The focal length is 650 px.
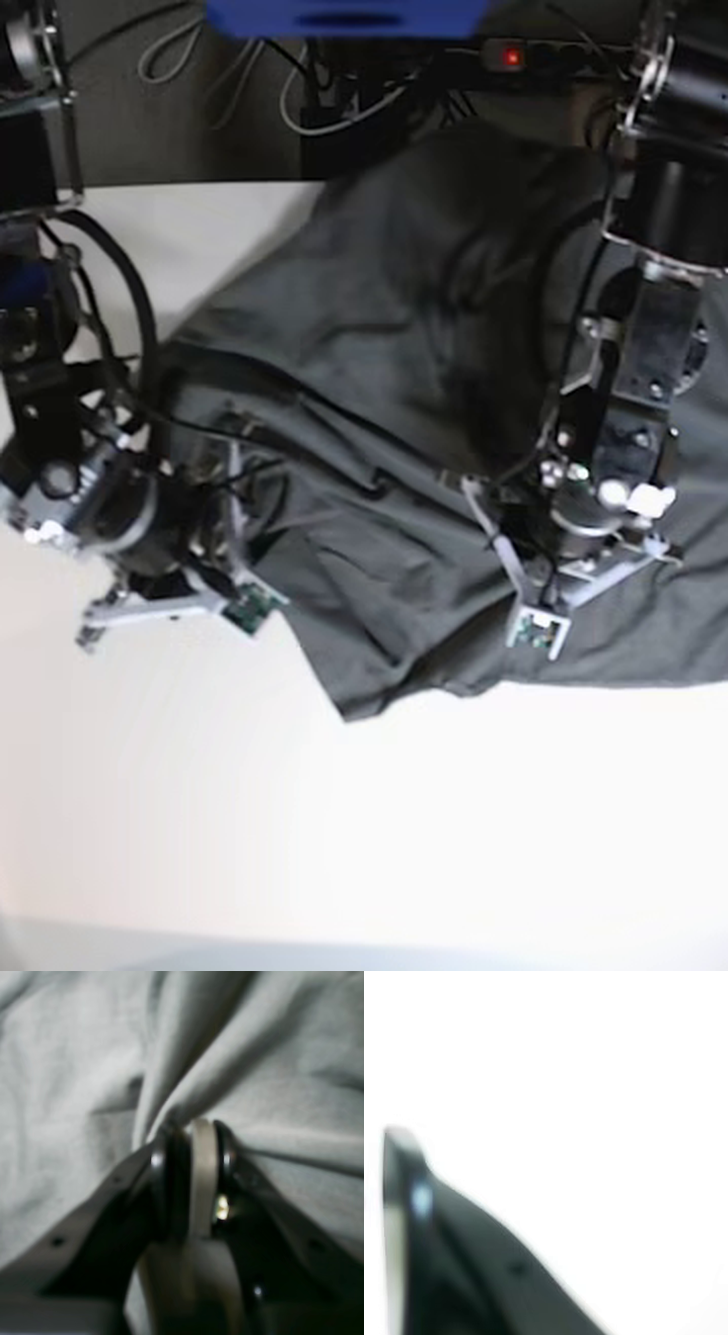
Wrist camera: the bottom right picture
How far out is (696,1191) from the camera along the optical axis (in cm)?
28.4

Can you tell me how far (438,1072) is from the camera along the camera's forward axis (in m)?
0.215

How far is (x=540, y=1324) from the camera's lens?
7.4 centimetres

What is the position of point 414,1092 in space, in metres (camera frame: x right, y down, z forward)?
(-0.042, -0.020, 0.208)

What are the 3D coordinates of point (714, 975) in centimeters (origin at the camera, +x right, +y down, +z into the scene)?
(6.2, -6.9, 29.5)

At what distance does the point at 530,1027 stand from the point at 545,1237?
74 millimetres

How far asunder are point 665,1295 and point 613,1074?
0.088m

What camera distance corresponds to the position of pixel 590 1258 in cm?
24.9

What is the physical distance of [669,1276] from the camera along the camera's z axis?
0.895 feet

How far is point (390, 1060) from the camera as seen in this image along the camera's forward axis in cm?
20.4

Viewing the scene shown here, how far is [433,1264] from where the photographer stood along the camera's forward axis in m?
0.088

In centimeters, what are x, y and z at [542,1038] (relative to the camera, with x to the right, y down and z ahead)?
(-0.3, -4.0, 24.2)

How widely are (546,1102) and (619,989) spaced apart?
0.055 meters

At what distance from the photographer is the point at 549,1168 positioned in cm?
24.0

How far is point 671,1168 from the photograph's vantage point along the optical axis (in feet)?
0.906

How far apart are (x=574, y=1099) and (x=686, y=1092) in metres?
0.054

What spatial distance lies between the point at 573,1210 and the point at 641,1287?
0.043m
